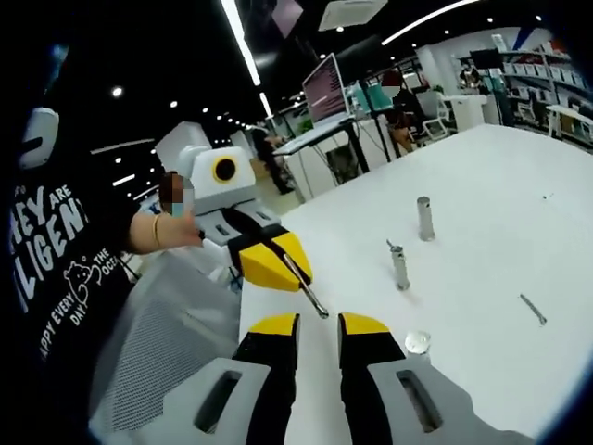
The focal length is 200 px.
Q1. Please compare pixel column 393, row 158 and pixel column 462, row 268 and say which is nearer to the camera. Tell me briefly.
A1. That's pixel column 462, row 268.

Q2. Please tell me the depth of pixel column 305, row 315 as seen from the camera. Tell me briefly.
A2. 24.4 cm.

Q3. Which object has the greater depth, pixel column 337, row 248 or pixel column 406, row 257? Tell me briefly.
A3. My answer is pixel column 337, row 248.

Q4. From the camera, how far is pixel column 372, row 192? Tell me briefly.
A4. Its depth is about 46.0 cm.

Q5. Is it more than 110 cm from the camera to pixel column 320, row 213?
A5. No

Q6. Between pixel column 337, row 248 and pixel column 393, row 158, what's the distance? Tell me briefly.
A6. Roughly 202.8 cm in a straight line.

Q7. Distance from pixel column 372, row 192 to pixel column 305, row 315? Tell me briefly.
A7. Roughly 33.6 cm.

